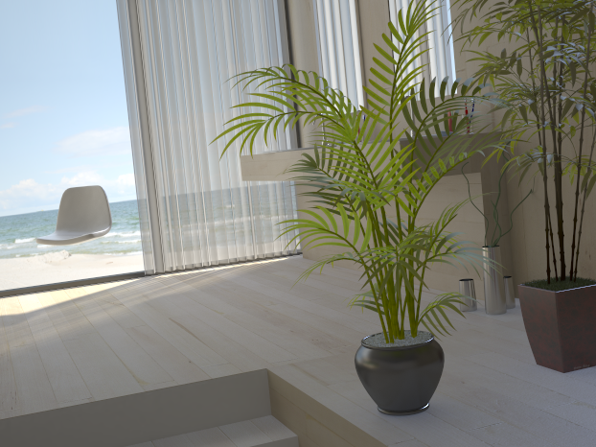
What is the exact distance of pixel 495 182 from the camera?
3.86 metres

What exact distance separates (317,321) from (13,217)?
41.6 ft

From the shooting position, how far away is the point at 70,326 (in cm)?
431

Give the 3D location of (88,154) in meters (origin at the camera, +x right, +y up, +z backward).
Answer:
(-3.85, 1.26, -15.67)

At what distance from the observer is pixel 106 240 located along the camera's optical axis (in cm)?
1584

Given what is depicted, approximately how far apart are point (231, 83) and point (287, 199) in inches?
36.2

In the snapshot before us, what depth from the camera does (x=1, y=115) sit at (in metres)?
15.2

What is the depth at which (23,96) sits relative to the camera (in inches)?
603

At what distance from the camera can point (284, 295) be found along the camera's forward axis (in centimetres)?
460

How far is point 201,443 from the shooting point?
2.87m

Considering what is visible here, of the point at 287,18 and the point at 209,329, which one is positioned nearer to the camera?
the point at 209,329

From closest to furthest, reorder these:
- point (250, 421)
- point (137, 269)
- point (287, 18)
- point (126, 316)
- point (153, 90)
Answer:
1. point (250, 421)
2. point (126, 316)
3. point (153, 90)
4. point (287, 18)
5. point (137, 269)

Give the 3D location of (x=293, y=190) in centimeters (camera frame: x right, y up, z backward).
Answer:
(-3, 24, -619)

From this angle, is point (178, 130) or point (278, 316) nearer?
point (278, 316)

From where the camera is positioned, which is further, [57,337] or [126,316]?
[126,316]

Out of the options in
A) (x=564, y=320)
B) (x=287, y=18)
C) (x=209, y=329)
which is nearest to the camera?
(x=564, y=320)

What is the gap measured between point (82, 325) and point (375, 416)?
2.29 metres

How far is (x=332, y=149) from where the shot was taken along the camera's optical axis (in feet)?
7.42

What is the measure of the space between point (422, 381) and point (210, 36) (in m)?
4.07

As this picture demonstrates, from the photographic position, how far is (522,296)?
2767 mm

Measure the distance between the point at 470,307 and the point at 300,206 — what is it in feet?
8.19

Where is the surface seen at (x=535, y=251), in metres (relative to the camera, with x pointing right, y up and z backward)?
(1.05, -0.13, -3.74)

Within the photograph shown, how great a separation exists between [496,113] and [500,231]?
0.62 meters
